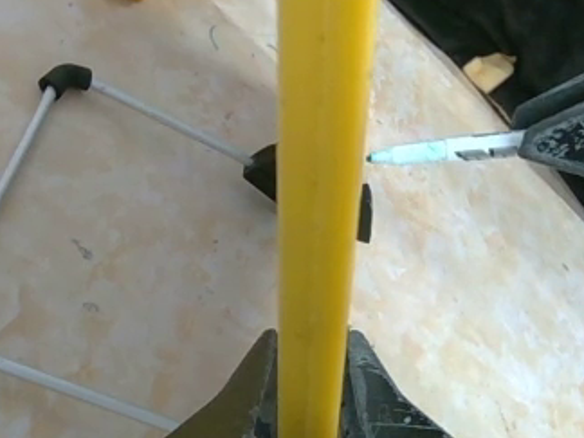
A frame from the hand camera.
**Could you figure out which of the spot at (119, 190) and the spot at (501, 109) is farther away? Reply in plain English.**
Comparing the spot at (119, 190) with the spot at (501, 109), the object at greater depth is the spot at (501, 109).

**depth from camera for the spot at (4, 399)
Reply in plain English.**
From the lens, the spot at (4, 399) is about 25.4cm away.

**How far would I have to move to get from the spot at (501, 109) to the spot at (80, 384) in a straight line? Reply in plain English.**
The segment joining the spot at (501, 109) and the spot at (80, 384) has a length of 48.1cm.

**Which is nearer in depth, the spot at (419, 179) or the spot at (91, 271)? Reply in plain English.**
Of the spot at (419, 179) and the spot at (91, 271), the camera is closer to the spot at (91, 271).

